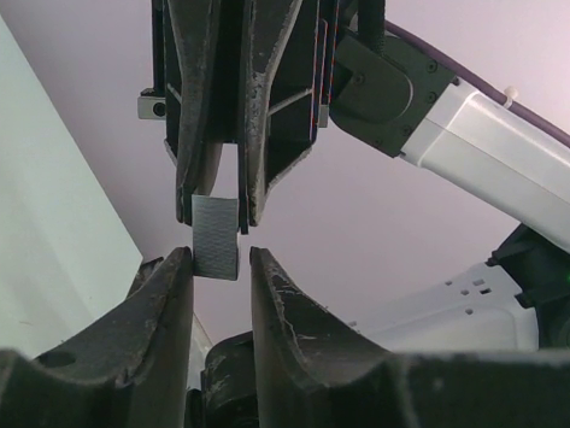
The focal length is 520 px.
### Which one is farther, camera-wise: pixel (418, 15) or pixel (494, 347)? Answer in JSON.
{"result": "pixel (418, 15)"}

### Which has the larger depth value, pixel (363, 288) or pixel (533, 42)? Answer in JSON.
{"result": "pixel (363, 288)"}

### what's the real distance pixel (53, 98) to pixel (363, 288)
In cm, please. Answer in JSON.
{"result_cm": 50.6}

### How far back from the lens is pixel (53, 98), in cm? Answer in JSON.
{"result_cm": 63.6}

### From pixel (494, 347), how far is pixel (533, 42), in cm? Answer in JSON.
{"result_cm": 41.9}

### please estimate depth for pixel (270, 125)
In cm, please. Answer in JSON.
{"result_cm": 19.3}

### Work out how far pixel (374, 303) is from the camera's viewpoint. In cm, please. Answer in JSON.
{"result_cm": 78.8}

